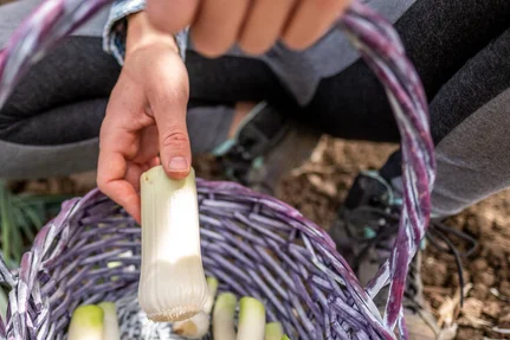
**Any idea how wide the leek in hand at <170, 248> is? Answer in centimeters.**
About 4.9 centimeters across.

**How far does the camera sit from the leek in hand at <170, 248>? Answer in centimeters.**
That's 80.0 centimeters.

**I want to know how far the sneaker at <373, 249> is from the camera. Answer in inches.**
39.0 inches, roughly.

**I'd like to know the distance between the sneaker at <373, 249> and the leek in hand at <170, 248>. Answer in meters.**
Estimated: 0.289 meters.

